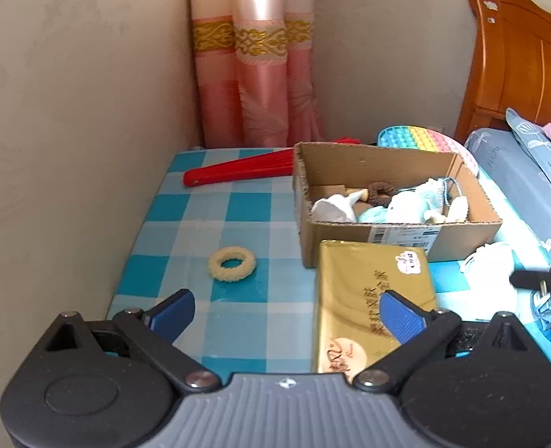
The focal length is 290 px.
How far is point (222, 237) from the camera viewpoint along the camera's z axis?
1.097 ft

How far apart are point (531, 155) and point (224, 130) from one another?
101.9 centimetres

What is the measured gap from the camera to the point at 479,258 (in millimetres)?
260

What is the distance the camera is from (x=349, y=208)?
28.7cm

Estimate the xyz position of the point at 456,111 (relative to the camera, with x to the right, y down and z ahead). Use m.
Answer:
(0.793, -0.497, 1.048)

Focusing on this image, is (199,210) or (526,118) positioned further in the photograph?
(526,118)

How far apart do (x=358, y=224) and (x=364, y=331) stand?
0.101m

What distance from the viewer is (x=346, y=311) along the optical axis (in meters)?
0.193

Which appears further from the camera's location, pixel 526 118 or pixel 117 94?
pixel 526 118

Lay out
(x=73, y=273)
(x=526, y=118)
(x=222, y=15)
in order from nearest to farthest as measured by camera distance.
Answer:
(x=73, y=273), (x=222, y=15), (x=526, y=118)

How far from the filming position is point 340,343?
17.5 cm

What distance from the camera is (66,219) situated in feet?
0.660

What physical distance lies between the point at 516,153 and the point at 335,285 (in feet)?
3.296

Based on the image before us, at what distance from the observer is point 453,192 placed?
1.153 ft

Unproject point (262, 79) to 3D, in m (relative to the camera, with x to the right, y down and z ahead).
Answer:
(-0.024, -0.246, 0.459)

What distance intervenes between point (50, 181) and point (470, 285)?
41.7cm

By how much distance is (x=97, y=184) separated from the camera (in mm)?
248

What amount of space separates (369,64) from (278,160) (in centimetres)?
81.5

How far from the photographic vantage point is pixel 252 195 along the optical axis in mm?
389

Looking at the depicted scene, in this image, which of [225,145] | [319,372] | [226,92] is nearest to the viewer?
[319,372]

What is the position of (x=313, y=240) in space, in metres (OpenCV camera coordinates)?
(0.034, 0.015, 0.264)

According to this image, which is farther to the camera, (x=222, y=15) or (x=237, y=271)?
(x=222, y=15)

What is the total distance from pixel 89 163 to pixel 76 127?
39 mm
